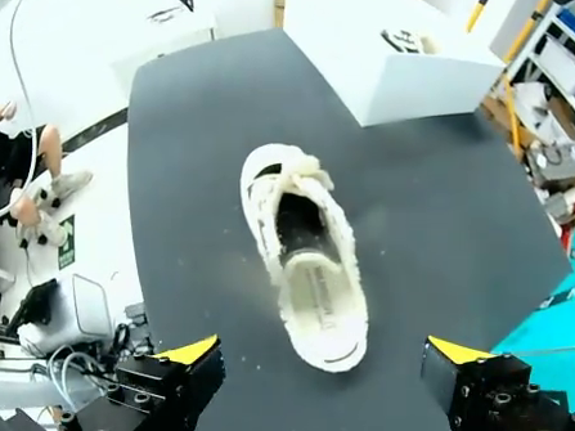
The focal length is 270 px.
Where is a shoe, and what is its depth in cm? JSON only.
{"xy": [302, 232], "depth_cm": 24.9}
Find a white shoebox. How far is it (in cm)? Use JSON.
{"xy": [431, 86], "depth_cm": 34.8}
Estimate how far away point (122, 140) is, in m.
1.173
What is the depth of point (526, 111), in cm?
160.4
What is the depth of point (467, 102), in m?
0.424
